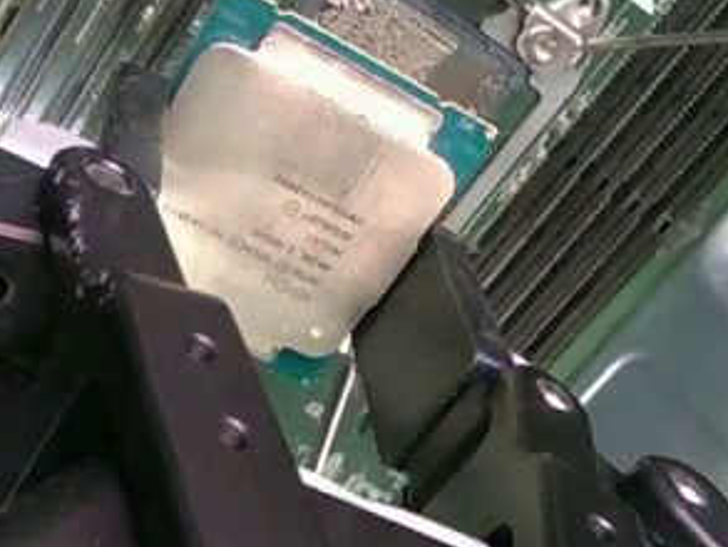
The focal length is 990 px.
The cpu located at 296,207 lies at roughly 14.2 cm from the camera.
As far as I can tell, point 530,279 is 25.5 cm from the camera.
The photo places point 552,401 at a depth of 12.3 cm.
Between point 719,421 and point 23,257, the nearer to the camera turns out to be point 23,257.
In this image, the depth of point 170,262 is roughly 9.9 cm.
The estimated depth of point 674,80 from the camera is 23.5 cm.
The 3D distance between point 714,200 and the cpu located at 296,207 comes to 14.7 cm.
